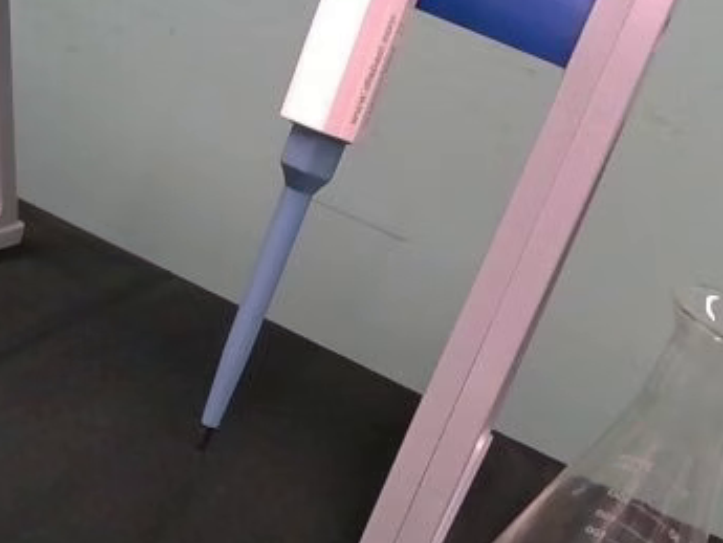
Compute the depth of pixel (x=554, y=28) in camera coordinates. around 25.0 centimeters
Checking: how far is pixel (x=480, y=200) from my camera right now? around 69.5 centimeters
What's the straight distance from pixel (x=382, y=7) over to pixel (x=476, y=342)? around 10.6 centimeters
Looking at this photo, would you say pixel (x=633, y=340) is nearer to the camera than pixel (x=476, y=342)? no
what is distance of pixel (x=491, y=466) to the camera around 40.8 centimeters
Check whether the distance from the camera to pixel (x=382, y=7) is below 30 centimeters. yes
